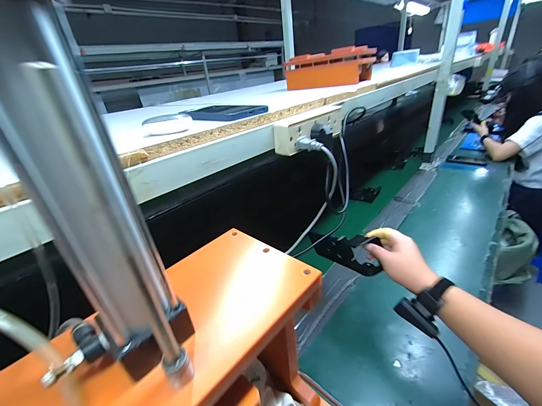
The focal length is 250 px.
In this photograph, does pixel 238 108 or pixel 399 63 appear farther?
pixel 399 63

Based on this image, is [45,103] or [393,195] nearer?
[45,103]

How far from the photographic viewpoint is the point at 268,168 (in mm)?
1508

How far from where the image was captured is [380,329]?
0.546 m

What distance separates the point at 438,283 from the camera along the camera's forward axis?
411mm

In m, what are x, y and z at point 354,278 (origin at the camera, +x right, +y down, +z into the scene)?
(0.222, 0.201, 0.674)

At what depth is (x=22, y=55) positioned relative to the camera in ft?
0.315

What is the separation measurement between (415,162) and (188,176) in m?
1.400

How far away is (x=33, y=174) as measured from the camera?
0.103m

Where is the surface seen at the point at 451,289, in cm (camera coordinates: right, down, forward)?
(28.1, 13.5, 39.6)

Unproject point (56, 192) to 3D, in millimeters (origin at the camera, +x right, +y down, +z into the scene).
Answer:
(-95, -5, 112)

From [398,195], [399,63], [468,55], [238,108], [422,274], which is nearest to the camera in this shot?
[238,108]

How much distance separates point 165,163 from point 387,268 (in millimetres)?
405

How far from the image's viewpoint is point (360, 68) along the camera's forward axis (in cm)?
69.5

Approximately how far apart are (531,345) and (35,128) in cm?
51.4

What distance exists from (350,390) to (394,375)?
92 mm

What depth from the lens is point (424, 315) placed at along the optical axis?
0.419 meters

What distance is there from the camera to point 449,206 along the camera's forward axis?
3.352ft

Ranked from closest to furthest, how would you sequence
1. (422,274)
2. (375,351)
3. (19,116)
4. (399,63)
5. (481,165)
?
(19,116) → (422,274) → (375,351) → (481,165) → (399,63)

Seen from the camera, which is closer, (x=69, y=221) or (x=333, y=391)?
(x=69, y=221)

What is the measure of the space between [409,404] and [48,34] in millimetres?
612

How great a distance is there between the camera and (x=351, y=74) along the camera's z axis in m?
0.710

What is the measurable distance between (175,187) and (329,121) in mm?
311
